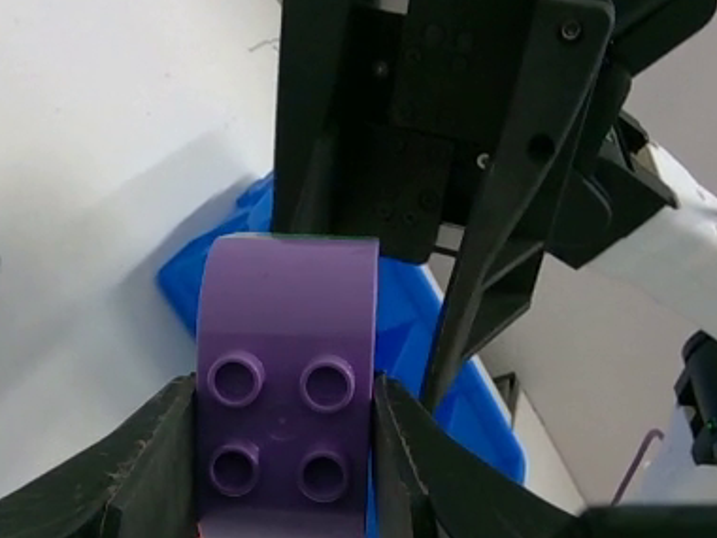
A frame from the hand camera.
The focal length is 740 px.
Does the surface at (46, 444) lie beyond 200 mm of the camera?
yes
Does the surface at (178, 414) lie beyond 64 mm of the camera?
yes
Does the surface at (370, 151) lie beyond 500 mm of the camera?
no
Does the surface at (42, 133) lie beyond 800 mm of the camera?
no
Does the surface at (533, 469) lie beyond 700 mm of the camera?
yes
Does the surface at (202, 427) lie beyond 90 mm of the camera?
yes
